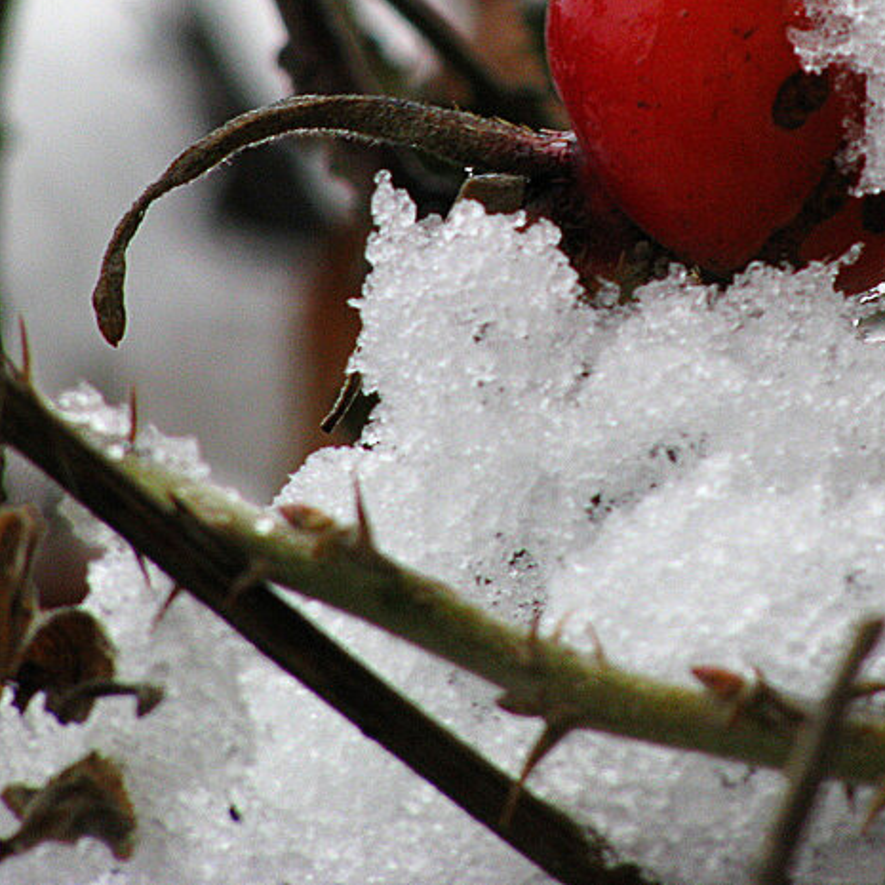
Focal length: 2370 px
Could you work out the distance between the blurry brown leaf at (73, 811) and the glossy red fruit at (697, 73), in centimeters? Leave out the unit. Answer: 3.2
